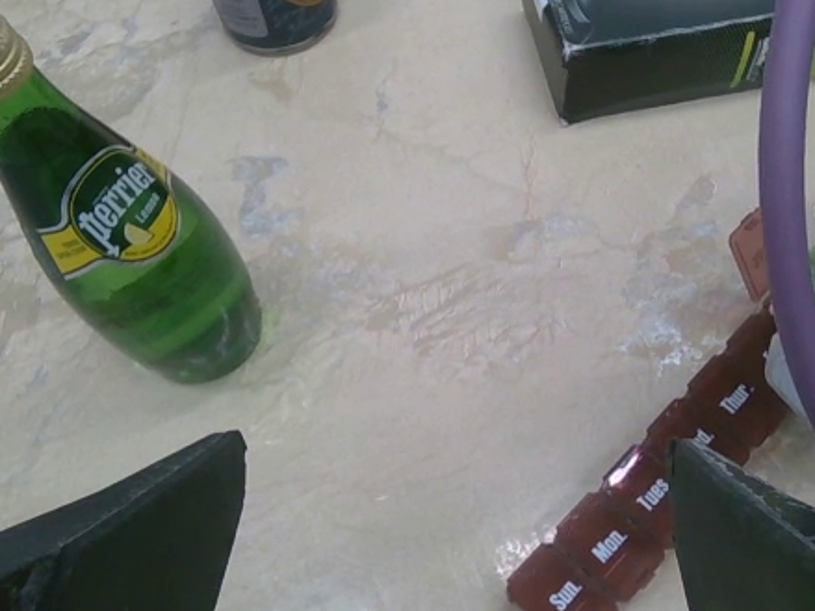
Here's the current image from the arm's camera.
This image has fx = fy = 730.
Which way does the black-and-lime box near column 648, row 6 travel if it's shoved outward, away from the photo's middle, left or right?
right
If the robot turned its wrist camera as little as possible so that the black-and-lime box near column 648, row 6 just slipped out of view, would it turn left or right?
left
